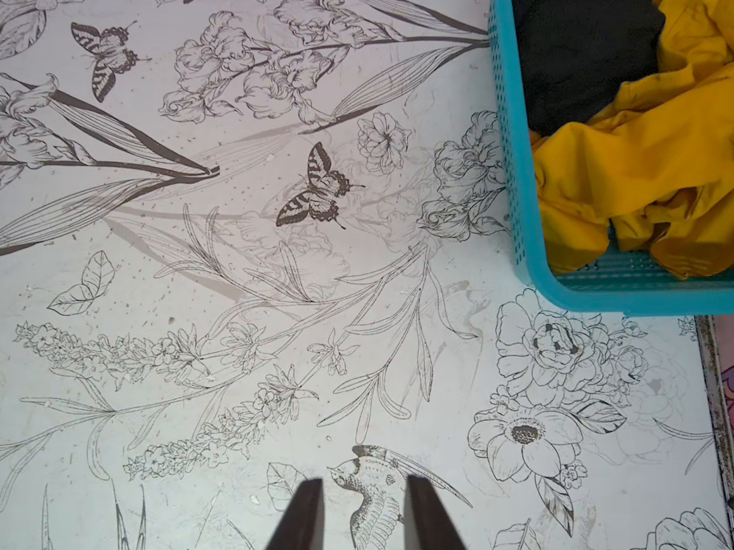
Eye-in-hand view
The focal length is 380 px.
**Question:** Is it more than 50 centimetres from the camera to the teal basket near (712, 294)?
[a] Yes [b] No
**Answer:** b

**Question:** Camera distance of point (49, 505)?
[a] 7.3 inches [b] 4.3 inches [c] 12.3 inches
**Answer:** c

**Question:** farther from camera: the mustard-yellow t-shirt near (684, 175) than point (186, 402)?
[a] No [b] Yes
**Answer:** a

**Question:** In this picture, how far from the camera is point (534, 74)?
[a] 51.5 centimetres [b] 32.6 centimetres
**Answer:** b

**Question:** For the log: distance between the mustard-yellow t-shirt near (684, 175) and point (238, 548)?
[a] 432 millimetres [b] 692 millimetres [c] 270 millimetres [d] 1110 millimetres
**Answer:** a

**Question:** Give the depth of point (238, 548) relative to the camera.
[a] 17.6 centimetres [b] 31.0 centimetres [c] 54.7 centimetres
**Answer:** b

